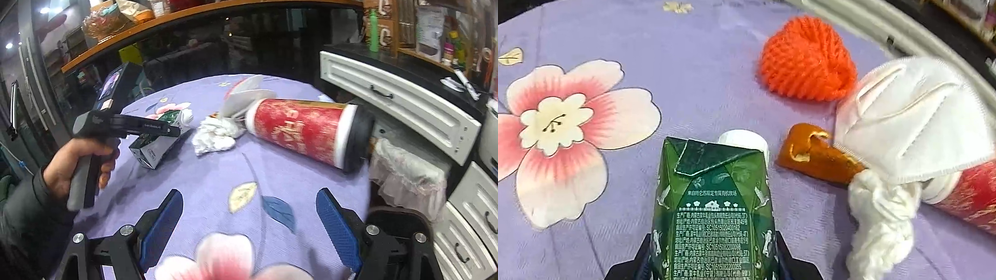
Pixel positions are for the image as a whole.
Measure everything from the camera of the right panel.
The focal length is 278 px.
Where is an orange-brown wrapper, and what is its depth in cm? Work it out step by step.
Pixel: (817, 159)
Edge pixels: (815, 179), (829, 137)
Apparent size = sqrt((829 - 815)^2 + (179 - 137)^2) = 44 px
Actual size: about 2.8 cm
Distance from the camera = focal length * actual size / apparent size = 278 * 2.8 / 44 = 17.7 cm
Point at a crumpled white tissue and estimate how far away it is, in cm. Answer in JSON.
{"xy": [878, 240], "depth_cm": 11.5}
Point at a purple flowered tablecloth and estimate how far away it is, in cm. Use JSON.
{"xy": [722, 45], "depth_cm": 25.4}
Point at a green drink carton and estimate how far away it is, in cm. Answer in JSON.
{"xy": [713, 272], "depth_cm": 8.6}
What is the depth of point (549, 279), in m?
0.123
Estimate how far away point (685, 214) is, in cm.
9.7
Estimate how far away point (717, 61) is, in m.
0.239
